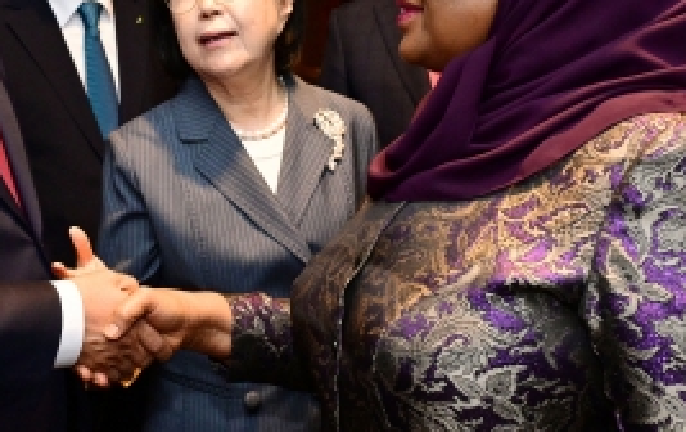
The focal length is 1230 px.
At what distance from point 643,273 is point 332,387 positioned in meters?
0.44

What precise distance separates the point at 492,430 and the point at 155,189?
3.21 feet

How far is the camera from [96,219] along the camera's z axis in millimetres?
2885

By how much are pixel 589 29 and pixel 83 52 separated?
1911mm

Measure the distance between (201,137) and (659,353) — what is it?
3.77 ft

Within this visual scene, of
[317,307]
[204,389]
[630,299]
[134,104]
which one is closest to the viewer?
[630,299]

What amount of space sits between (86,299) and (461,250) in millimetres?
545

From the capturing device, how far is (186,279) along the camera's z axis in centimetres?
218

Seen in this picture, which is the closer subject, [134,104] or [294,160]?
[294,160]

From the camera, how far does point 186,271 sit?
7.13ft

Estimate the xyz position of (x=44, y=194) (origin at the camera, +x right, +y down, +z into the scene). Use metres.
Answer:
(-0.71, -0.05, 2.88)

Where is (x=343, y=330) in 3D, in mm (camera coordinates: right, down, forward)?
(-2, 140, 1536)

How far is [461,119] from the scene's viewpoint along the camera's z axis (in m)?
1.47

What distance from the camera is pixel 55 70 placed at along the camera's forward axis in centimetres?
294

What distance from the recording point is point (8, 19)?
9.82ft

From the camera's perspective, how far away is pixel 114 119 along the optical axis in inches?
120

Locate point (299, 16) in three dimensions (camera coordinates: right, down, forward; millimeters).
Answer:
(-89, -411, 2529)

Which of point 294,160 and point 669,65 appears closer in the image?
point 669,65

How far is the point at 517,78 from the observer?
4.81 feet

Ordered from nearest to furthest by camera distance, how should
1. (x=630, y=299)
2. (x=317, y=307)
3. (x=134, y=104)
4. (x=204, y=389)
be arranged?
1. (x=630, y=299)
2. (x=317, y=307)
3. (x=204, y=389)
4. (x=134, y=104)

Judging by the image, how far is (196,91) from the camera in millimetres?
2353

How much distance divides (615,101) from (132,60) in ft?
6.35
